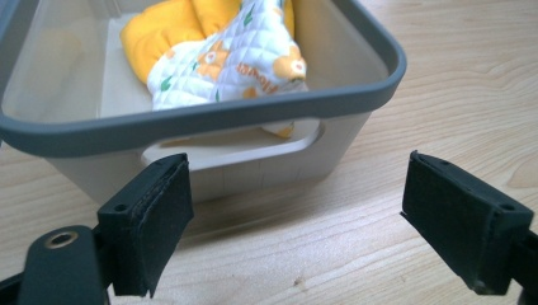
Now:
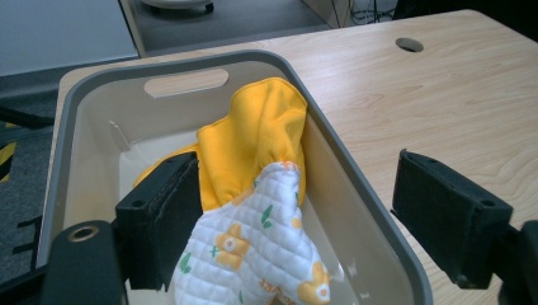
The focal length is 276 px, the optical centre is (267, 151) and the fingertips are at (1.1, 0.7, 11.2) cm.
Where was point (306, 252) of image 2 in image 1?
[284, 33]
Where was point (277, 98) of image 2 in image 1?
out of view
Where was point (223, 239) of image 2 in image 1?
[205, 55]
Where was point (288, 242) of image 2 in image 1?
[267, 23]
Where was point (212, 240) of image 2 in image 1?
[194, 59]
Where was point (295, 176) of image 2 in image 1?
out of view
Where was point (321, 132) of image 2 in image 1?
out of view
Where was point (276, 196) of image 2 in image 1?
out of view
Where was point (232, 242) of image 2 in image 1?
[214, 54]
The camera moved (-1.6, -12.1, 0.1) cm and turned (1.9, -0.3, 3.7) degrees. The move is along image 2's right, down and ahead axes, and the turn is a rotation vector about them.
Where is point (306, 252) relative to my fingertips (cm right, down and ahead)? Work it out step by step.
In image 1: (284, 33)
Lens distortion: small
With the camera's turn undone = (284, 33) rotated by (-1.9, 0.3, -3.7) degrees = (278, 43)
Disparity in y = 43 - 252 = -209 px
Pixels from centre = 43 - 151 = -108 px
Depth = (focal length × move down - pixels from centre × move ahead) / disparity = (276 × (-12.1) - (-108) × 0.1) / (-209) = (-3339.6 - (-10.8)) / (-209) = -3328.8 / (-209) = 15.9 cm
Right of the camera = (x - centre x) × depth / focal length = (306 - 267) × 15.9 / 276 = 2.2 cm
Down from the camera = (y - centre y) × depth / focal length = (252 - 151) × 15.9 / 276 = 5.8 cm
Offset = (right, down, depth) - fingertips = (2.2, 5.8, 15.9) - (1.1, 0.7, 11.2) = (1.1, 5.1, 4.7) cm
Between the fingers? no
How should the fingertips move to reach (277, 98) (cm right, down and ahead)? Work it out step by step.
In image 1: out of view, so can't triangulate
Depth ≈ 21.0 cm
Right of the camera = (x - centre x) × depth / focal length = (277 - 267) × 21.0 / 276 = 0.8 cm
Down from the camera = (y - centre y) × depth / focal length = (98 - 151) × 21.0 / 276 = -4.0 cm
Offset = (right, down, depth) - fingertips = (0.8, -4.0, 21.0) - (1.1, 0.7, 11.2) = (-0.3, -4.7, 9.8) cm
Between the fingers? no
